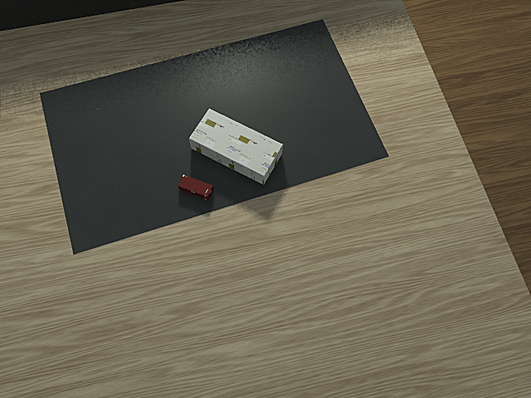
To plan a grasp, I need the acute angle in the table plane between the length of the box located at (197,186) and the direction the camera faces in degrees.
73 deg
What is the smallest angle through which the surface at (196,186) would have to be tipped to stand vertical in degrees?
90 deg
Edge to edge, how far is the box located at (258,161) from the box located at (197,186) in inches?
2.1 in
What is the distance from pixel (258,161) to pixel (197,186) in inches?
4.7 in
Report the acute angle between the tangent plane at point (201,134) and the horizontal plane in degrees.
0 deg
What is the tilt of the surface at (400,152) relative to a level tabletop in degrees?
0 deg
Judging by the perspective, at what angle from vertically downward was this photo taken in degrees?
22 deg
